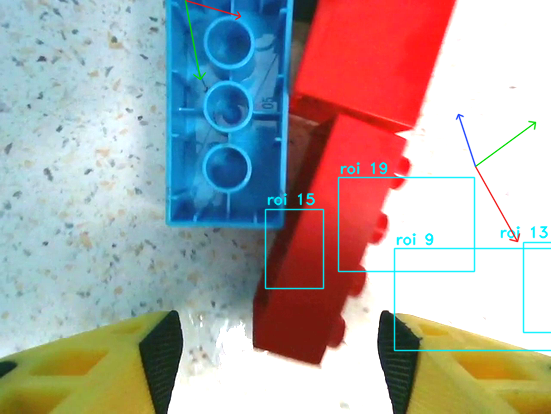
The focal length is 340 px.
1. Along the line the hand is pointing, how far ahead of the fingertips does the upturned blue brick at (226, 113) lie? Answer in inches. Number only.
1.1
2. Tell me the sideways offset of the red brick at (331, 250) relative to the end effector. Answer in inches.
right 0.5
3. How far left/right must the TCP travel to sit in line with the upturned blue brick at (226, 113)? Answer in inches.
left 0.6
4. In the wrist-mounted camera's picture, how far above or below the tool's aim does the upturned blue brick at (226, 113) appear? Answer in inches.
up 2.1
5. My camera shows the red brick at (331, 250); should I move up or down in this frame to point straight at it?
up
